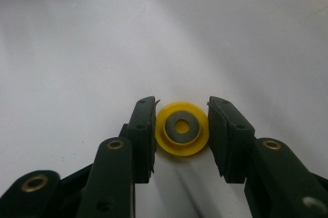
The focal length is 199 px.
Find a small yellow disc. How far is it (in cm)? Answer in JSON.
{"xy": [174, 146], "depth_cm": 8.8}
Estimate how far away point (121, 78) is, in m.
0.130
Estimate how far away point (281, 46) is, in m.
0.142
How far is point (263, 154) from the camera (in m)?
0.062
